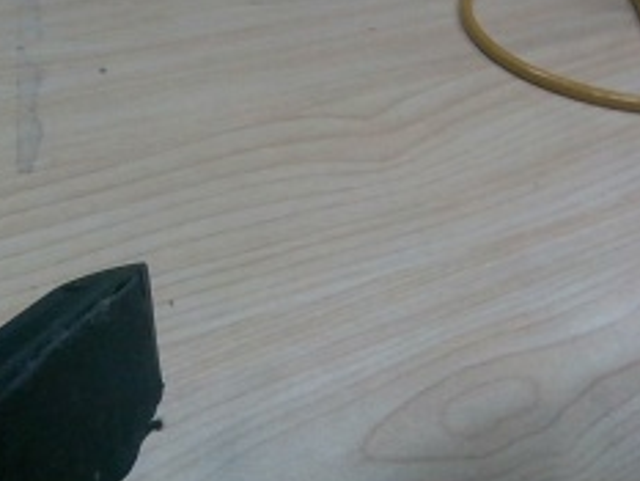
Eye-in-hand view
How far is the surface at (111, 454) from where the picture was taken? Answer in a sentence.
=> Measured from the camera, the surface at (111, 454) is 7.9 cm away.
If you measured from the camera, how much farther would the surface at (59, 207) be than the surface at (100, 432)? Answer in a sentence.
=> The offset in depth of the surface at (59, 207) relative to the surface at (100, 432) is 13.0 cm.
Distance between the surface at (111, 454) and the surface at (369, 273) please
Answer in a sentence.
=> distance from the surface at (111, 454) to the surface at (369, 273) is roughly 10.2 cm
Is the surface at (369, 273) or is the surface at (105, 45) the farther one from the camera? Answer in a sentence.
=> Looking at the surface at (369, 273) and the surface at (105, 45), the one further back is the surface at (105, 45).
